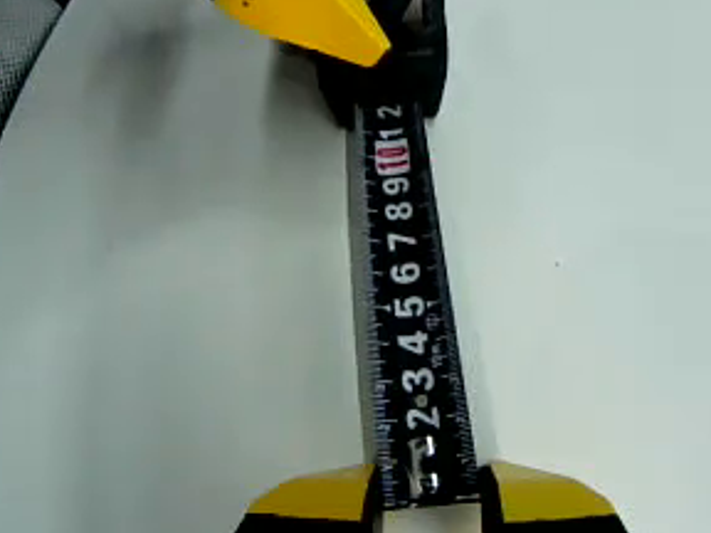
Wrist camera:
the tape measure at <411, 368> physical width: 2.5 centimetres.
